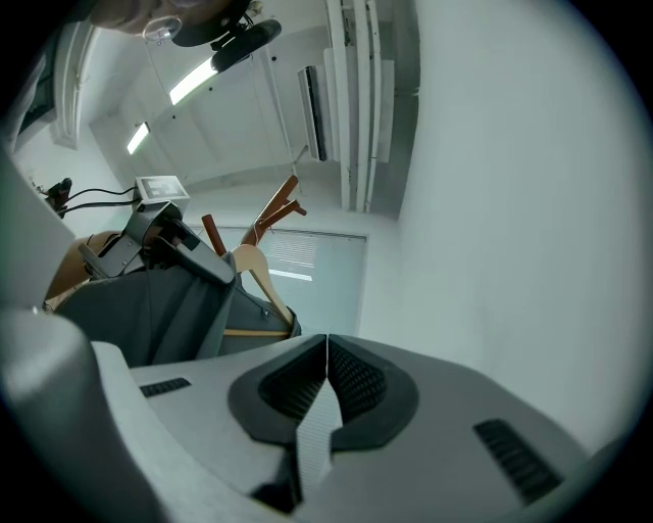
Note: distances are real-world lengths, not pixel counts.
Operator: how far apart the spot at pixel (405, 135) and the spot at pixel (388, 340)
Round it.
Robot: around 1.7 m
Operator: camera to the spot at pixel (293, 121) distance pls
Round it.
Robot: around 1.2 m
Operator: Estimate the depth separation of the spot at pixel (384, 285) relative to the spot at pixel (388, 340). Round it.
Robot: around 0.2 m
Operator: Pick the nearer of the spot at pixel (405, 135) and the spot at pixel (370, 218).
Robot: the spot at pixel (405, 135)
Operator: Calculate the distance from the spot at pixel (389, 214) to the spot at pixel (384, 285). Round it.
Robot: around 0.8 m
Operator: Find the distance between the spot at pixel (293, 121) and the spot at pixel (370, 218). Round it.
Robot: around 1.3 m
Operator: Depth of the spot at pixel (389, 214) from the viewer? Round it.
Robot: around 1.6 m
